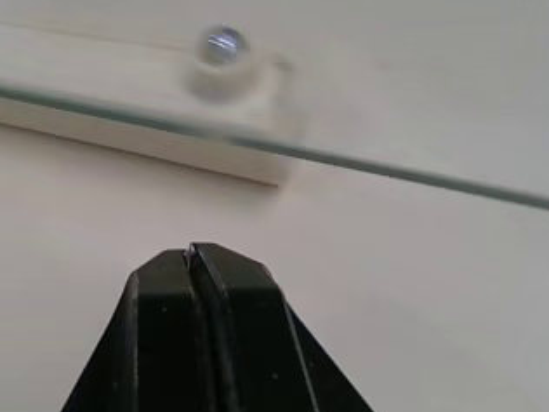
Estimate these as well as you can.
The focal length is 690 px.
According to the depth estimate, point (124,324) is 7 cm from the camera.
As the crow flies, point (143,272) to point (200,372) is 2 cm.
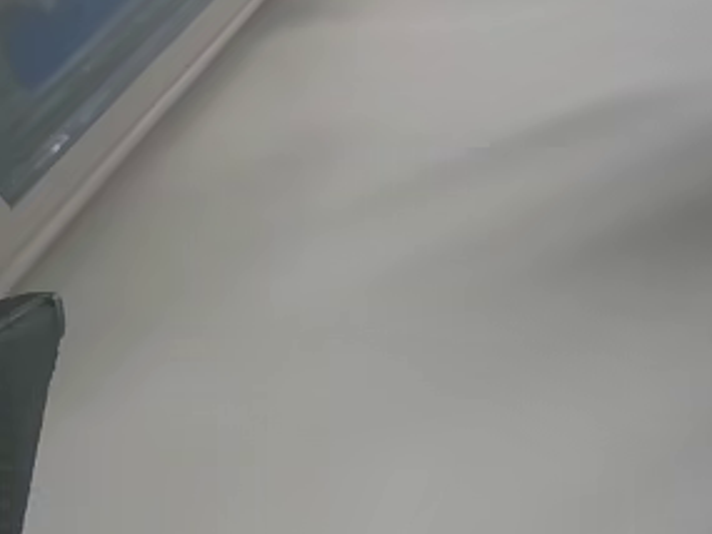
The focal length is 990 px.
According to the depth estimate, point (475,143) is 38 cm from the camera.
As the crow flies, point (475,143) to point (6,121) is 18 cm.
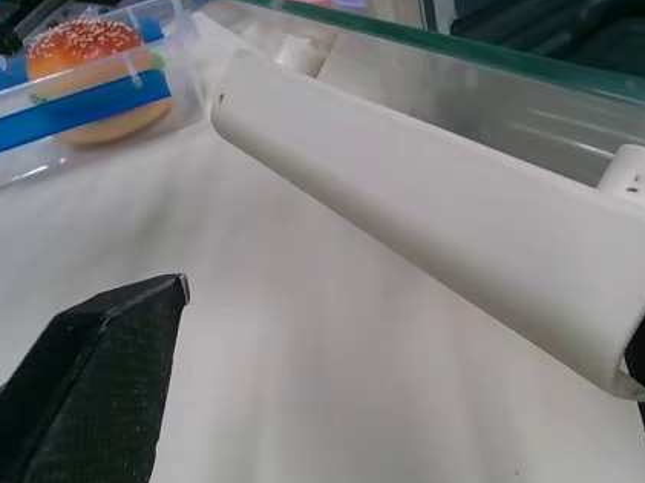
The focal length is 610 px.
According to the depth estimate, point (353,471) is 20 cm from the camera.
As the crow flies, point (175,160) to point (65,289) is 13 cm.
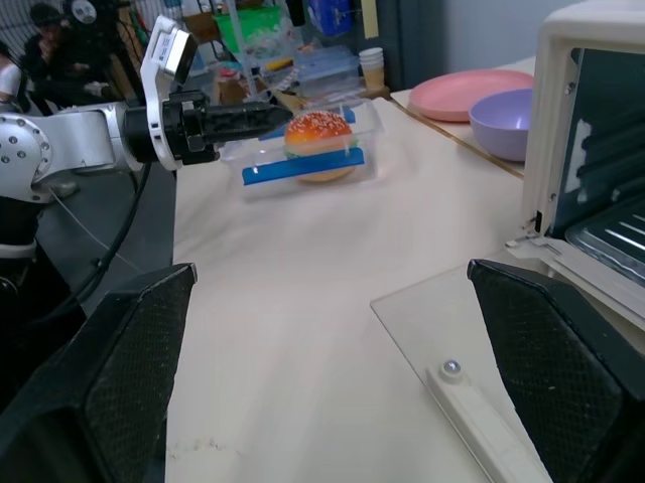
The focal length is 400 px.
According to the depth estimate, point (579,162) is 27 cm from the camera.
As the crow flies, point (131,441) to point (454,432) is 21 cm.
